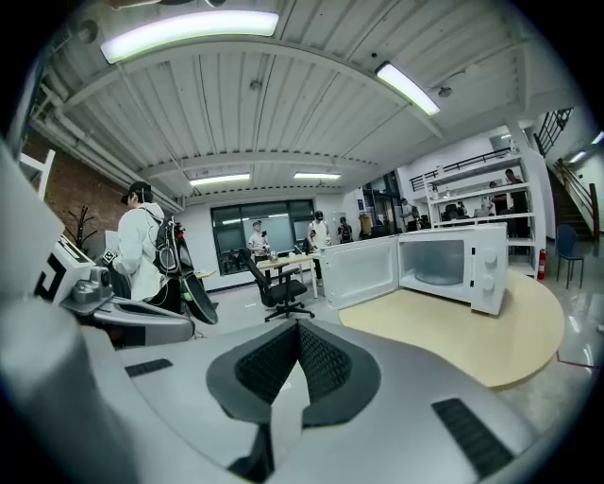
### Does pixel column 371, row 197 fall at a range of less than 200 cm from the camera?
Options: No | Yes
No

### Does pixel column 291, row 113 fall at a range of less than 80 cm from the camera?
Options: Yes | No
No

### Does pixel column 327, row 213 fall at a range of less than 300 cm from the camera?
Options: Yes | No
No

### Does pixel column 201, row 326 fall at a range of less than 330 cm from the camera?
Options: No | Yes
Yes

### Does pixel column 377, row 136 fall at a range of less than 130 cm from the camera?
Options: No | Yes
No

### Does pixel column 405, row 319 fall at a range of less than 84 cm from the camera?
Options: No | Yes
Yes

